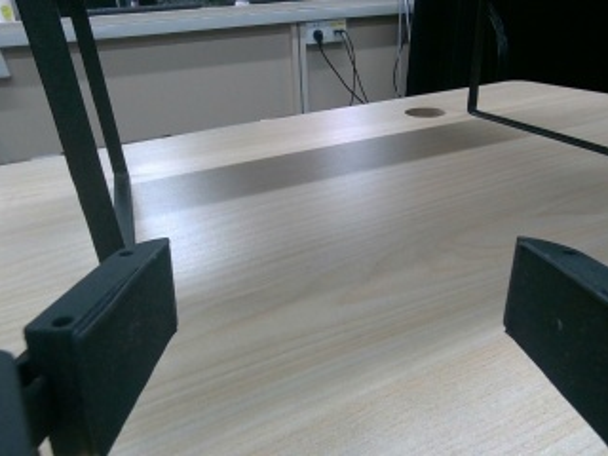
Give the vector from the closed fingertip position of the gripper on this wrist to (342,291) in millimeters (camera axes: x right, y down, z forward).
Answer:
(7, 22, 75)

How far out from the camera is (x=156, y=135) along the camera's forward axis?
1351 millimetres

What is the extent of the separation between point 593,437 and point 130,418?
0.475 ft

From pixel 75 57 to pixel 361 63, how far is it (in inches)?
36.95

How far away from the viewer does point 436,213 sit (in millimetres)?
251

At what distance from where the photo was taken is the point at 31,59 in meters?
1.138

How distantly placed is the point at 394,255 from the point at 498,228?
68 millimetres

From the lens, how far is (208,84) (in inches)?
52.55

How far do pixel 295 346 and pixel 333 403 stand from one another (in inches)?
1.13

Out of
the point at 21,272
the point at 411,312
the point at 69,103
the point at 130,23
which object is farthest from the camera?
the point at 130,23

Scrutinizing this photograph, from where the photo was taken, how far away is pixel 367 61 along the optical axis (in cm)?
151.4

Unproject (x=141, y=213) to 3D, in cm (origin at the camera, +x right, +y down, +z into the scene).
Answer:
(-10.8, -0.9, 27.2)

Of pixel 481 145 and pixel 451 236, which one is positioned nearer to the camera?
pixel 451 236

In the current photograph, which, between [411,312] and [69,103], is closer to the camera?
[69,103]

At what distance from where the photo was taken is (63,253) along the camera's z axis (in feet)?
0.780

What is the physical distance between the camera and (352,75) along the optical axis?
1513 millimetres

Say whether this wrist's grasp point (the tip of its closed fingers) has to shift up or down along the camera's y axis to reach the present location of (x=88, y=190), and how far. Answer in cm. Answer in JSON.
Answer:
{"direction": "up", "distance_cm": 2.1}

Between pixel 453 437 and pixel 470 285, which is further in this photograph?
pixel 470 285

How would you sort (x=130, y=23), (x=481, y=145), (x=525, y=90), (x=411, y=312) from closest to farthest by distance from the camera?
(x=411, y=312)
(x=481, y=145)
(x=525, y=90)
(x=130, y=23)

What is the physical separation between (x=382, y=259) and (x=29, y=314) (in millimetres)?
170

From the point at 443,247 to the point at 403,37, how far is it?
151.9cm

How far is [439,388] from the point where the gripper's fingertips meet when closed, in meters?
0.065

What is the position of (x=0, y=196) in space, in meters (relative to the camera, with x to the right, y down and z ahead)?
(-0.234, -0.024, 0.316)

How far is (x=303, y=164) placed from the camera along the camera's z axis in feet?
1.106

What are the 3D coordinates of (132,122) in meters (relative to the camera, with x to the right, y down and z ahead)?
(-0.544, -0.334, 1.301)

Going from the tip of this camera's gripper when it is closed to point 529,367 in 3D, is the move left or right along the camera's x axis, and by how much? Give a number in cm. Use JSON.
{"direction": "right", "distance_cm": 6.9}

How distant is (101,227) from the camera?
17.1 centimetres
